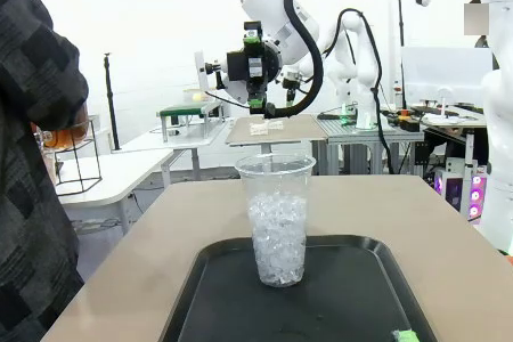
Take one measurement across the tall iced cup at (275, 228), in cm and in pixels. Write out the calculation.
True size: about 16.0 cm
Endpoints: (275, 154), (275, 286)
Size in the image = 286 - 154 = 132 px
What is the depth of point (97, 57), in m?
3.329
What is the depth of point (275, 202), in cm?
44.0
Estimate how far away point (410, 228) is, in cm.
63.5
